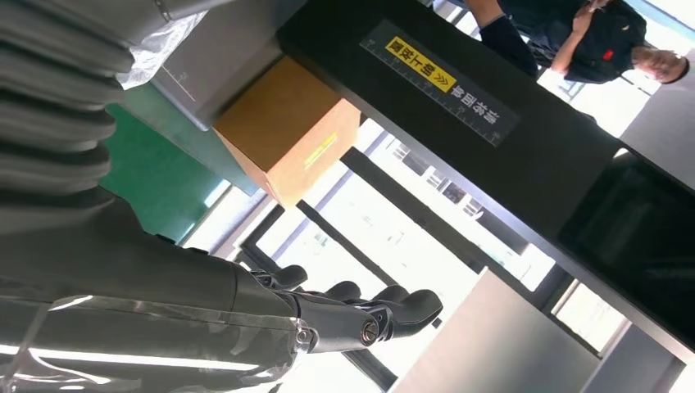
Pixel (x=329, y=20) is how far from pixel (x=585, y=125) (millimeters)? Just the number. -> 336
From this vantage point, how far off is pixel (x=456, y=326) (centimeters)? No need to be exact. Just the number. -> 266
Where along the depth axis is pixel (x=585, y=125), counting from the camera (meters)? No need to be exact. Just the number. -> 0.40
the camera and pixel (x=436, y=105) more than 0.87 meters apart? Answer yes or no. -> no
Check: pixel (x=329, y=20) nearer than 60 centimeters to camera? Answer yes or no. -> yes
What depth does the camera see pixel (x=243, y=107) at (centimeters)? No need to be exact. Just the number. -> 51
